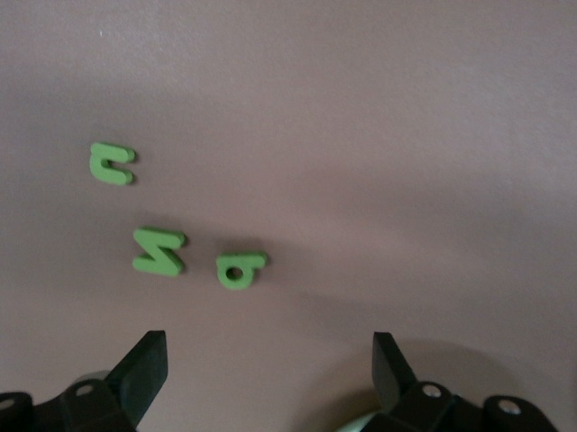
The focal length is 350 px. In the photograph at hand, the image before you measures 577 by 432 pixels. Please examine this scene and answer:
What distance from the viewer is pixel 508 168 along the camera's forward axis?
0.688 ft

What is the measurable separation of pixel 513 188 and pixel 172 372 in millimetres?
272

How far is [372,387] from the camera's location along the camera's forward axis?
0.857ft

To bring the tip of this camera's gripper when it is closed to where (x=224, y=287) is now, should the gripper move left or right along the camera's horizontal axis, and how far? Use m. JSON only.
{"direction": "left", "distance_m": 0.037}

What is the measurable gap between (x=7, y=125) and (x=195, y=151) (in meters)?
0.122

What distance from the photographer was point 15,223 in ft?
0.789

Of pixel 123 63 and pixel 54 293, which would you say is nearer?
pixel 123 63

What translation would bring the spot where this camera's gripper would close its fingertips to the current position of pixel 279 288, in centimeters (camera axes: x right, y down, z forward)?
(0.2, -1.5, 7.8)

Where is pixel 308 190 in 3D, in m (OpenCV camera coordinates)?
(0.011, -0.019, 0.221)

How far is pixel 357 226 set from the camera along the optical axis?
22.6 centimetres

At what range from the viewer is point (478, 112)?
0.202 m

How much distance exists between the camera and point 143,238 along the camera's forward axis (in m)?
0.229

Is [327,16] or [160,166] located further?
[160,166]

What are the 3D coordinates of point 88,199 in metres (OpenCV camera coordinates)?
(-0.136, -0.014, 0.232)

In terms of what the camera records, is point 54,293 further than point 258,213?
Yes

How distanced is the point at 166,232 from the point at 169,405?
149 millimetres

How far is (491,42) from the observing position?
0.191 m

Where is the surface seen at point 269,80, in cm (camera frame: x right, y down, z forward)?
(-1.3, -8.2, 20.4)

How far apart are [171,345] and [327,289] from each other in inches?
4.94

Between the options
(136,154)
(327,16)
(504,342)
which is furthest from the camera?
(504,342)

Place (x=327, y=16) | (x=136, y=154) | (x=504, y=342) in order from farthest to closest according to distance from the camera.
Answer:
(x=504, y=342)
(x=136, y=154)
(x=327, y=16)

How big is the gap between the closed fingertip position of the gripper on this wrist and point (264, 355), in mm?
103

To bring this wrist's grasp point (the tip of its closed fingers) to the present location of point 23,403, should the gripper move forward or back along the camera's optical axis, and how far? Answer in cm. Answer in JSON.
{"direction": "back", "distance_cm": 6.7}

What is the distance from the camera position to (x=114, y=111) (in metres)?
0.215

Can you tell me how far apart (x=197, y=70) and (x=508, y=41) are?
0.176 meters

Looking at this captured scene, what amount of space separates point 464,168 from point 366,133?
0.210 feet

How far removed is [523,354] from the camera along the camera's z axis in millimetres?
245
